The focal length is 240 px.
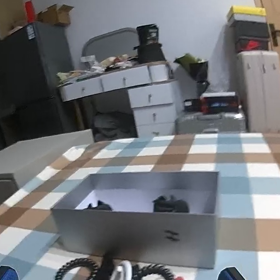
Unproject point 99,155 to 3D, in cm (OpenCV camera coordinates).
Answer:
(-10.9, 4.1, 64.0)

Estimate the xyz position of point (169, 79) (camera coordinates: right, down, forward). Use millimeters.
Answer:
(236, -490, 1843)

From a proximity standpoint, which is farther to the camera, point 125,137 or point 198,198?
point 125,137

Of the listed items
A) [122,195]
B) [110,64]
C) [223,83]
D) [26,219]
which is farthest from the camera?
[110,64]

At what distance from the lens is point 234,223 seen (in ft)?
0.87

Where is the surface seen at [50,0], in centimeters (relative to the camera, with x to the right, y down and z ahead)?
(-92.4, -164.0, 221.9)

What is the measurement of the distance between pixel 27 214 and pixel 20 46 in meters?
2.09

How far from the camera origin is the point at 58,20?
2113 millimetres

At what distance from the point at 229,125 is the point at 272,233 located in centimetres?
129.4

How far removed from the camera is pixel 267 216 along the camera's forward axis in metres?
0.26

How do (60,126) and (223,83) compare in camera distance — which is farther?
(60,126)

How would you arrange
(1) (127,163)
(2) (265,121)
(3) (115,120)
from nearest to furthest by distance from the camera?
(1) (127,163)
(2) (265,121)
(3) (115,120)

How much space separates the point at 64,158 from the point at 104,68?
4.716 feet

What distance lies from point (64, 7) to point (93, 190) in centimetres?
241.7

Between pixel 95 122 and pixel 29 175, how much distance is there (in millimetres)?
1642

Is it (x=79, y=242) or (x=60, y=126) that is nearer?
(x=79, y=242)

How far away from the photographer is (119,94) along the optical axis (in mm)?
2283

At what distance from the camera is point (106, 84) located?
1857 mm

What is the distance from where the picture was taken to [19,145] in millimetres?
858

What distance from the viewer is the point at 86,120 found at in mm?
2297

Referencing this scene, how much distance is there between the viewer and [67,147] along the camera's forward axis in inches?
27.24

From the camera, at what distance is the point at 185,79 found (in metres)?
2.06

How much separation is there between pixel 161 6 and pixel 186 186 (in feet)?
7.03
